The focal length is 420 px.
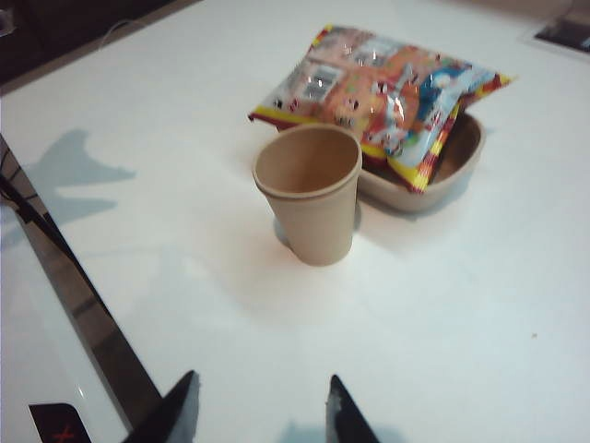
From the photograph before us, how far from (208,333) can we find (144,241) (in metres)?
0.126

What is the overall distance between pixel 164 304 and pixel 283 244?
11.1cm

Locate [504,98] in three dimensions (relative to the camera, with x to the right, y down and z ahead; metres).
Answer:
(0.221, -0.131, 0.455)

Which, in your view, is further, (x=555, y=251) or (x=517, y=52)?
(x=517, y=52)

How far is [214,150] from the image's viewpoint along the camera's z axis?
473mm

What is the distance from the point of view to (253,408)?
284mm

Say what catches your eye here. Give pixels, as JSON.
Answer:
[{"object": "low beige moulded-pulp box", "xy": [461, 161]}]

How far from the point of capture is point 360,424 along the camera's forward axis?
82 millimetres

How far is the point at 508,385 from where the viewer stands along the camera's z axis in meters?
0.270

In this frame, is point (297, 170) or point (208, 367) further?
point (297, 170)

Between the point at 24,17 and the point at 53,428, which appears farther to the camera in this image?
the point at 24,17

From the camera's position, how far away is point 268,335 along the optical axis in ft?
1.042

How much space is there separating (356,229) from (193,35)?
0.478m

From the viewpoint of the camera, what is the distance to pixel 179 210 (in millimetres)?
419

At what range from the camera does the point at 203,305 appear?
343 millimetres

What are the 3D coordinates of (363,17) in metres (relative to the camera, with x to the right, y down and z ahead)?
(0.094, -0.298, 0.622)

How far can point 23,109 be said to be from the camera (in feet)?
1.968

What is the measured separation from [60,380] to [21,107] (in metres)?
0.457
